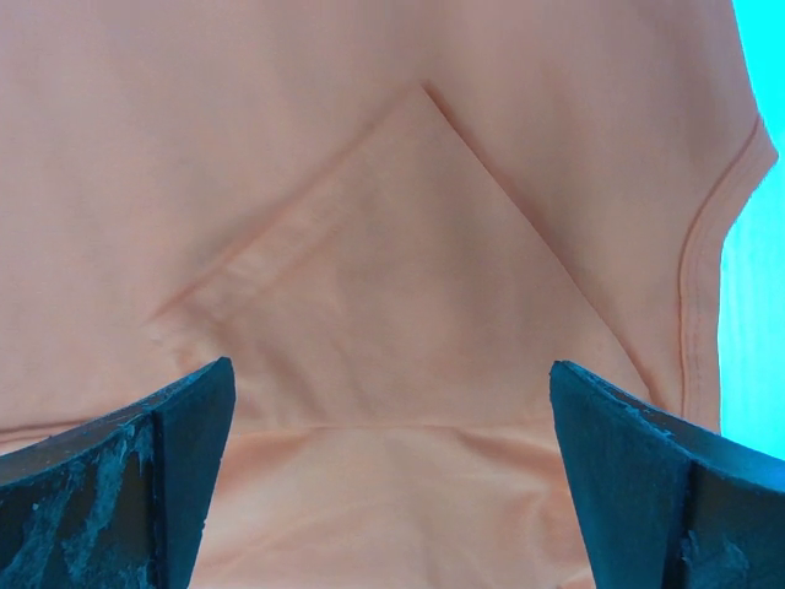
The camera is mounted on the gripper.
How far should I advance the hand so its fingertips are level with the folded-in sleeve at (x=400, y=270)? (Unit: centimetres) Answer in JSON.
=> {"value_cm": 6.0}
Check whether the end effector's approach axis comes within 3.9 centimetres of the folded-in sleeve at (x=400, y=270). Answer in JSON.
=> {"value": true}
